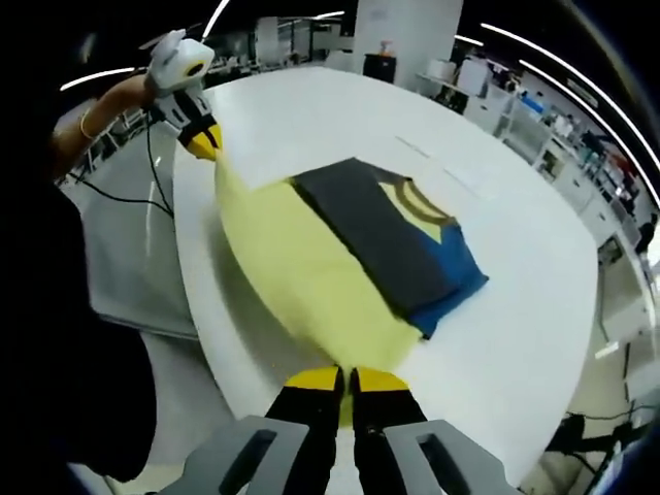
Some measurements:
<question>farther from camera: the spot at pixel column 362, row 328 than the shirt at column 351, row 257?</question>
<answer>No</answer>
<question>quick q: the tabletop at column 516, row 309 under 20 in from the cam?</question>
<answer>Yes</answer>
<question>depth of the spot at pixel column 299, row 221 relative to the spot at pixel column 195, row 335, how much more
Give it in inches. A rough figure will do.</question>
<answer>3 in</answer>
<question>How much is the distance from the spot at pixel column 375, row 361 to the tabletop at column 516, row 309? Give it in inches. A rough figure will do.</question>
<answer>10 in</answer>
